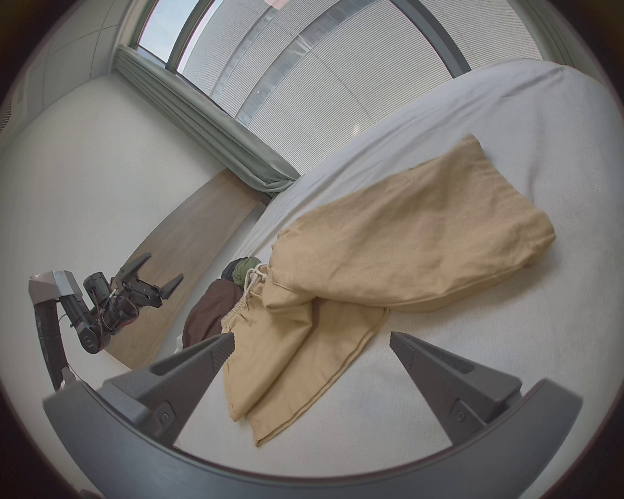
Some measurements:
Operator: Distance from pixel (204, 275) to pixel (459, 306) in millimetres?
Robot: Somewhere around 1099 millimeters.
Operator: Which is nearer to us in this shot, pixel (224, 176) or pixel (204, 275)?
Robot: Pixel (204, 275) sits closer.
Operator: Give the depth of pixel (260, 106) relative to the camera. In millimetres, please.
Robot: Roughly 947 millimeters from the viewpoint.
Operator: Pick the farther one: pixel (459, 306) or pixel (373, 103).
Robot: Pixel (373, 103) is the farther one.
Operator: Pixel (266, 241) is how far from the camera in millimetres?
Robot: It's roughly 596 millimeters from the lens.
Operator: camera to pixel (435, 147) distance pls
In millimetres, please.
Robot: Its depth is about 229 millimeters.
